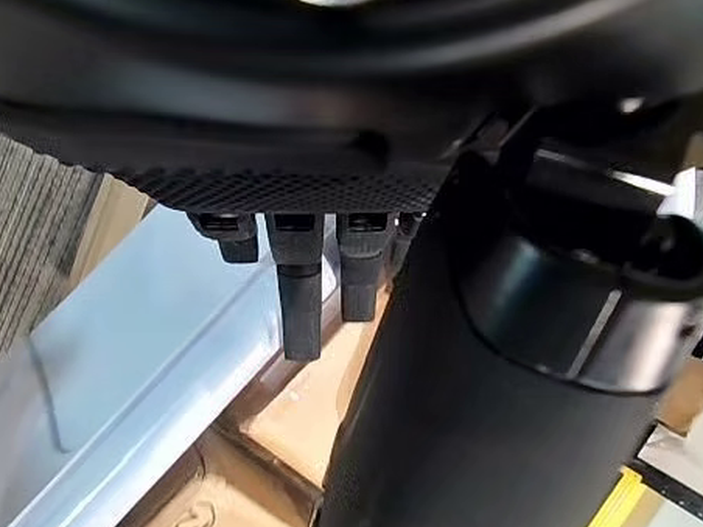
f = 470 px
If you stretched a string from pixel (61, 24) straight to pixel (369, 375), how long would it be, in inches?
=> 2.2 in
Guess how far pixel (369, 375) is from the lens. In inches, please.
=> 2.7 in
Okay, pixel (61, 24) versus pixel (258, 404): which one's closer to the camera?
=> pixel (61, 24)
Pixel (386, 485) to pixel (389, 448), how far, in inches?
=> 0.2 in
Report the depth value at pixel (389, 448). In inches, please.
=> 2.5 in
